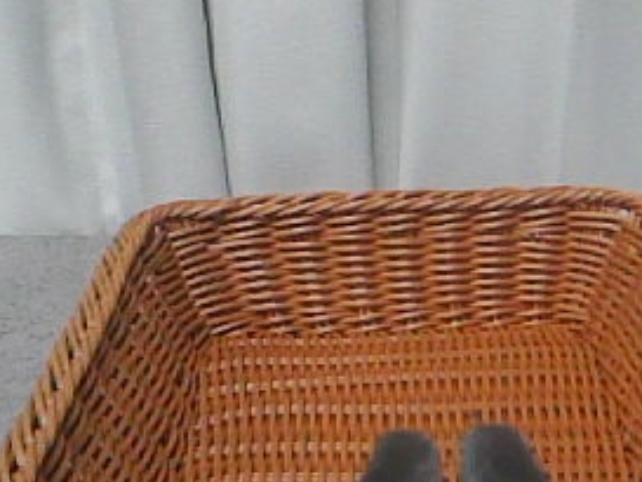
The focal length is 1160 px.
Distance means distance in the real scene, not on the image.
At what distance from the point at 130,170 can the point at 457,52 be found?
0.190 metres

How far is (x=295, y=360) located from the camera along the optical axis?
497 mm

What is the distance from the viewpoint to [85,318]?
0.425 meters

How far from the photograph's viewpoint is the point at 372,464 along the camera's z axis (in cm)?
10.2

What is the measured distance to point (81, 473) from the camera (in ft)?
1.197

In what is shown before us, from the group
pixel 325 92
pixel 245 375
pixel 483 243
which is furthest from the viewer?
pixel 325 92

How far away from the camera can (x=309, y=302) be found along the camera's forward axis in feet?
1.727

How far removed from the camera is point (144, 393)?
43.2cm

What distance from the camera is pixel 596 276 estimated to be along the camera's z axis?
20.32 inches

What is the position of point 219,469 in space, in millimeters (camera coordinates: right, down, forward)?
(-36, 82, 423)

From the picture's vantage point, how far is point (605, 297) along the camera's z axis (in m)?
0.504

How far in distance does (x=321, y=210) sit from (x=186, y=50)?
5.77 inches

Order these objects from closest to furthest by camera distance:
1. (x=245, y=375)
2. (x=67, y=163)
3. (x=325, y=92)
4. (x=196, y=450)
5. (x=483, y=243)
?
(x=196, y=450), (x=245, y=375), (x=483, y=243), (x=325, y=92), (x=67, y=163)

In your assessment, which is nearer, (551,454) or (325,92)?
(551,454)

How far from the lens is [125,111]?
635 millimetres

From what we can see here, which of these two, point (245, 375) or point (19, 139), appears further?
point (19, 139)

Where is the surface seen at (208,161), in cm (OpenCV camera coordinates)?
(-6.1, -4.4, 64.5)

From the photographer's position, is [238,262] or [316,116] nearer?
[238,262]

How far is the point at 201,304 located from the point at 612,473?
0.653ft

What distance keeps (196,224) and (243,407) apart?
9.7 cm

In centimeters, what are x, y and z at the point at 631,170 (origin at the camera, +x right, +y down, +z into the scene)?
(17.3, -4.0, 63.4)

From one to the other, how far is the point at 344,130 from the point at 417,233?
127 millimetres

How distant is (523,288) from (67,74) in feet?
0.928
